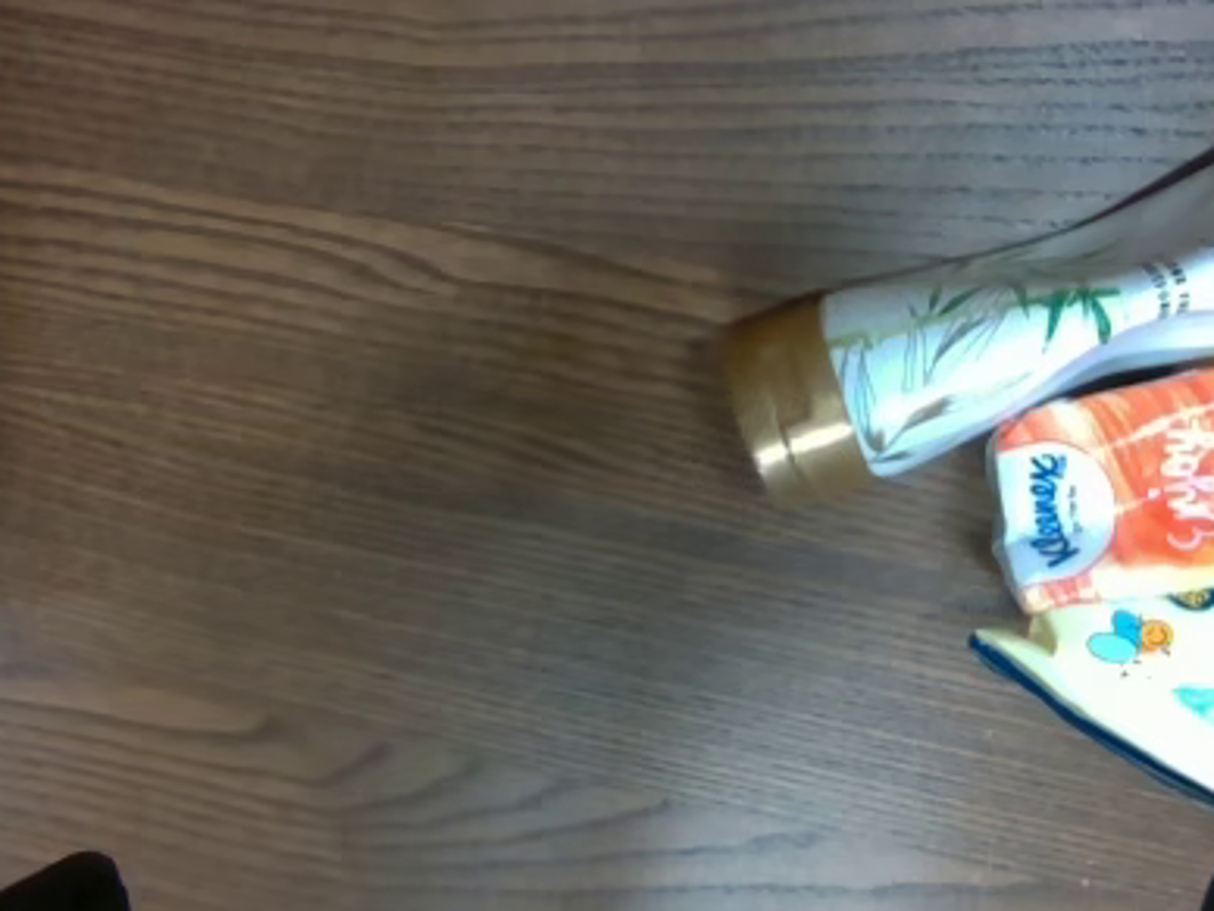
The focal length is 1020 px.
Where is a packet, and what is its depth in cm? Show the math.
Pixel: (1181, 486)
Opposite edges: (1155, 383), (1191, 586)
Size in the image = √((1191 − 1155)² + (586 − 383)²) = 206 px
Real size ≈ 4.8 cm
Depth = focal length × real size / size in the image = 1020 × 4.8 / 206 = 23.8 cm
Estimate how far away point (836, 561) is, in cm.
29.4
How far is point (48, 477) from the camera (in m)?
0.32
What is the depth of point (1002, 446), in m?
0.24
